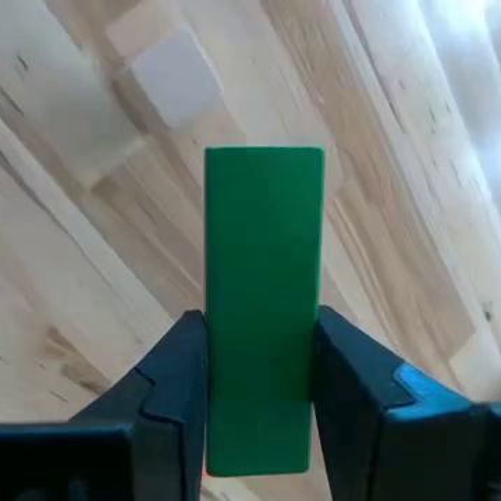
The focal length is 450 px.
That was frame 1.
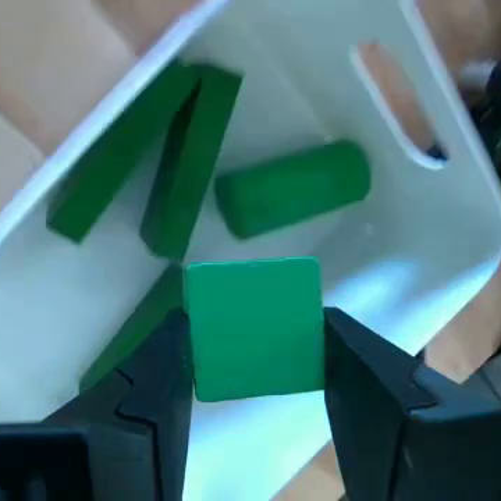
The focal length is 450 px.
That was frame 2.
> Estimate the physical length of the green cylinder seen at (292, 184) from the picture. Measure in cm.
6.7 centimeters
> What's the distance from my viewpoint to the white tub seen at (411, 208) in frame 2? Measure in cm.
19.8 centimeters
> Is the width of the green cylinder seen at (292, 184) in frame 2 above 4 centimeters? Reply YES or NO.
NO
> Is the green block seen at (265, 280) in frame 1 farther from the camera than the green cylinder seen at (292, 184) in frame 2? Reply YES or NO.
NO
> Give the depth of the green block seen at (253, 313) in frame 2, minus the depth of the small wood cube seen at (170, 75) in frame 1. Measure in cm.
-11.6 centimeters
